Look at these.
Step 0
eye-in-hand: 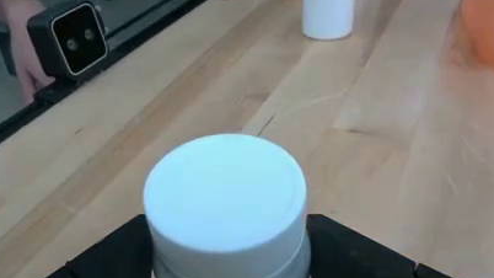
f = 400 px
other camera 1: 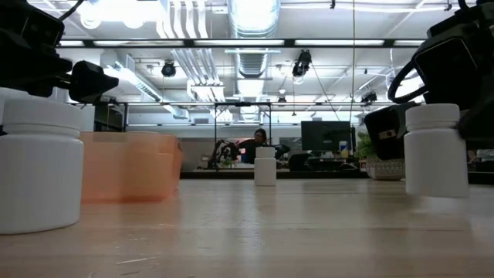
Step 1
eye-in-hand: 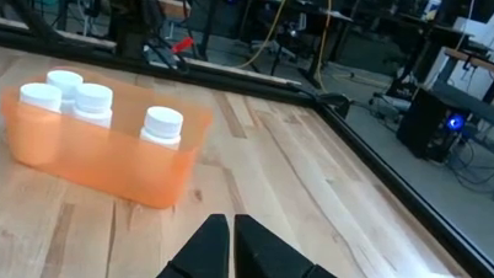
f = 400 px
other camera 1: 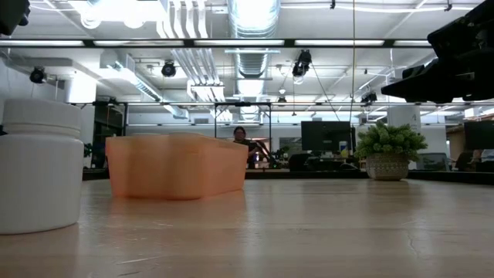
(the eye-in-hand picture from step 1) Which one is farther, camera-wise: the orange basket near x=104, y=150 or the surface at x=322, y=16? surface at x=322, y=16
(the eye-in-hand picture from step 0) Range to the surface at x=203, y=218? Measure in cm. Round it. 9
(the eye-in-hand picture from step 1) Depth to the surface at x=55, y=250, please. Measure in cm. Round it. 28
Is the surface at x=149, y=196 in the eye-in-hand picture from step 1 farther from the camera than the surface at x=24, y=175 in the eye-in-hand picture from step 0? yes
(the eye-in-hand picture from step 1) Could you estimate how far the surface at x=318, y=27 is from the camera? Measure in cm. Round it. 417
